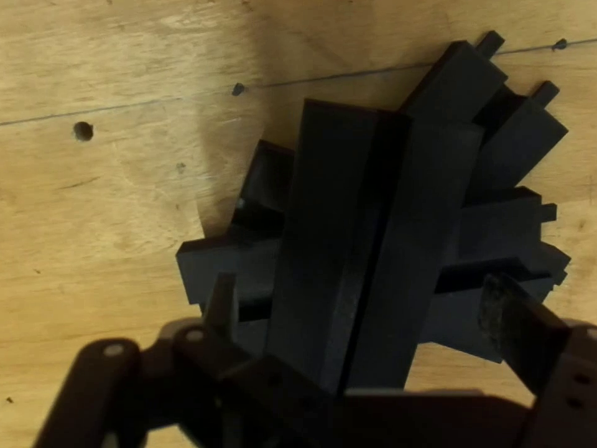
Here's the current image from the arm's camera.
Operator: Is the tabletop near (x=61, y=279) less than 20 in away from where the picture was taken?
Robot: Yes.
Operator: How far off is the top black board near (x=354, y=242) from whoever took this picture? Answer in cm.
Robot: 18.2 cm.
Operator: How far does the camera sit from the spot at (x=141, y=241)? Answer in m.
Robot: 0.234 m.
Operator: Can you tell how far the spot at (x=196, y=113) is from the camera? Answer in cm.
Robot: 20.9 cm.
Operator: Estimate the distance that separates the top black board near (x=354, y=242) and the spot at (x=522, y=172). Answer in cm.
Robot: 8.9 cm.
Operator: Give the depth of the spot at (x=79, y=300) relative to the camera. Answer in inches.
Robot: 9.7 in.
